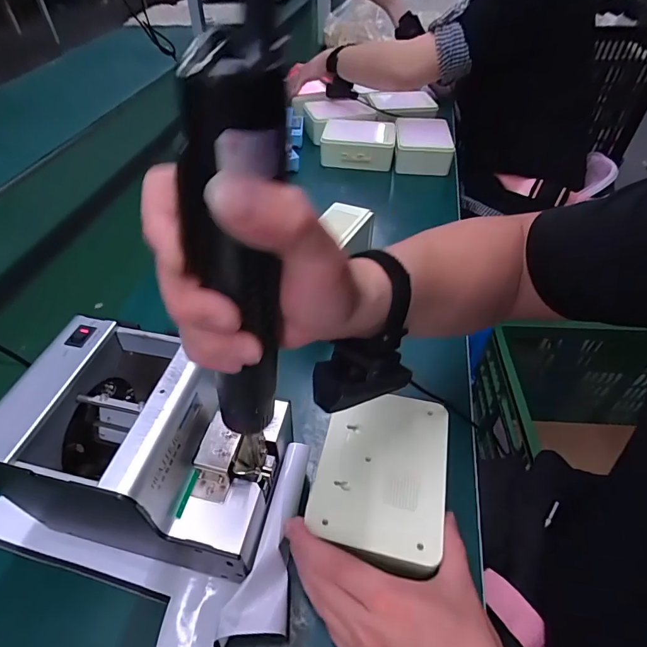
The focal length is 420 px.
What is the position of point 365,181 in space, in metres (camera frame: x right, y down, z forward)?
(0.082, -0.278, 0.819)

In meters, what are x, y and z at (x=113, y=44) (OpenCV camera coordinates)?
(-0.615, -0.817, 1.204)

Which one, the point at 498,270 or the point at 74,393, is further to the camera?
the point at 498,270

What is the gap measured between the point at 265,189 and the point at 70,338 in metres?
0.249

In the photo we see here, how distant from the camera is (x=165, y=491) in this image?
0.953 ft

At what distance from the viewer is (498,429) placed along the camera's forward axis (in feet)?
3.024

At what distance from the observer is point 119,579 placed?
327 millimetres

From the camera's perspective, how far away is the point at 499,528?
434 millimetres

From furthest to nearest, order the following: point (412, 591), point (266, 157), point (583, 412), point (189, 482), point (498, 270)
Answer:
1. point (583, 412)
2. point (498, 270)
3. point (189, 482)
4. point (412, 591)
5. point (266, 157)

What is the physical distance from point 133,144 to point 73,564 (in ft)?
3.485

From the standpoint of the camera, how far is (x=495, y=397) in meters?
0.961

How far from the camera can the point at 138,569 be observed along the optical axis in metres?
0.333

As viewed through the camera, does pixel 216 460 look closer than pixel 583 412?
Yes

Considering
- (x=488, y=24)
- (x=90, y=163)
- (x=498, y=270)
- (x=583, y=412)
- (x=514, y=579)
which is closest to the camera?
(x=498, y=270)

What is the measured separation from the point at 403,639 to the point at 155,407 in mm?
209

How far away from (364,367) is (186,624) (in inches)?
9.46

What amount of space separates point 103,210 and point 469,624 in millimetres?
639

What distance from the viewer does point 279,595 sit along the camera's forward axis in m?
0.304

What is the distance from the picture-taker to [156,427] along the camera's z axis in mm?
263

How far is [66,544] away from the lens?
0.345 m

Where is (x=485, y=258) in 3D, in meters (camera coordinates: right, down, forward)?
(0.128, -0.052, 0.333)

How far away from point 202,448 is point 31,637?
185mm
